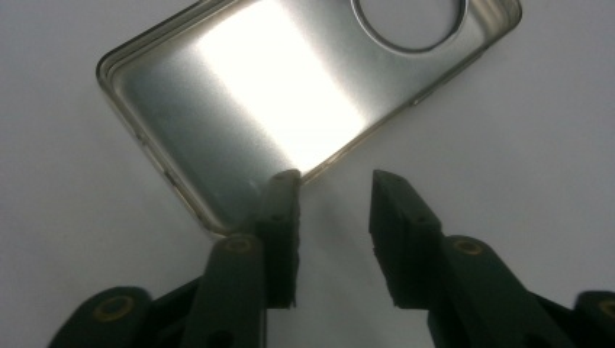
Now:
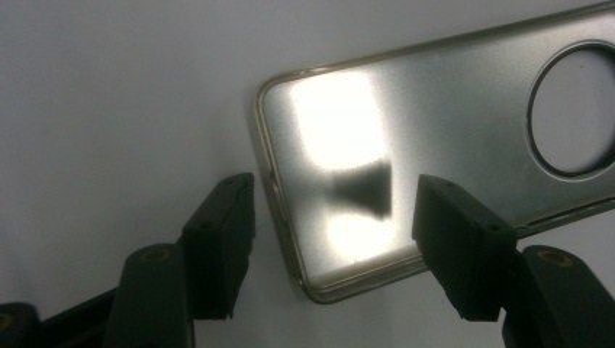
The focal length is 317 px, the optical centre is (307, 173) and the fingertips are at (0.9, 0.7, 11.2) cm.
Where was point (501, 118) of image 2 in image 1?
[337, 24]
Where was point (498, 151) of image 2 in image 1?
[348, 52]
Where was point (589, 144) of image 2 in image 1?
[438, 15]
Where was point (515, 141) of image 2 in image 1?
[360, 39]
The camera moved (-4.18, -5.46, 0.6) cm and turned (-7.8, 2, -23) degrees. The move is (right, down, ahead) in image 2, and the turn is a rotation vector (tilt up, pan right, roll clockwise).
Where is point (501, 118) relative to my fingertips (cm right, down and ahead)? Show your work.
Match in image 1: (337, 24)
Lens distortion: small
Without the rotation = (337, 24) rotated by (7.8, -2, 23) degrees = (396, -7)
Parallax in y = -7 - 118 = -125 px
Pixels from centre = -7 - 173 = -180 px
Depth = (focal length * move down - pixels from centre * move ahead) / parallax = (317 * (-5.46) - (-180) * 0.6) / (-125) = (-1730.82 - (-108)) / (-125) = -1622.82 / (-125) = 13.0 cm
Right of the camera = (x - centre x) * depth / focal length = (501 - 307) * 13.0 / 317 = 8.0 cm
Down from the camera = (y - centre y) * depth / focal length = (118 - 173) * 13.0 / 317 = -2.3 cm
From the fingertips = (right, down, depth) - fingertips = (8.0, -2.3, 13.0) - (0.9, 0.7, 11.2) = (7.1, -3.0, 1.8) cm
Would the fingertips close on that exact spot? no
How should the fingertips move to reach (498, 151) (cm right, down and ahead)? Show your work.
Match in image 1: (348, 52)
Lens distortion: small
Without the rotation = (348, 52) rotated by (7.8, -2, 23) degrees = (394, 27)
Parallax in y = 27 - 151 = -124 px
Pixels from centre = 27 - 173 = -146 px
Depth = (focal length * move down - pixels from centre * move ahead) / parallax = (317 * (-5.46) - (-146) * 0.6) / (-124) = (-1730.82 - (-87.6)) / (-124) = -1643.22 / (-124) = 13.3 cm
Right of the camera = (x - centre x) * depth / focal length = (498 - 307) * 13.3 / 317 = 8.0 cm
Down from the camera = (y - centre y) * depth / focal length = (151 - 173) * 13.3 / 317 = -0.9 cm
From the fingertips = (right, down, depth) - fingertips = (8.0, -0.9, 13.3) - (0.9, 0.7, 11.2) = (7.1, -1.6, 2.1) cm
Would the fingertips close on that exact spot? no
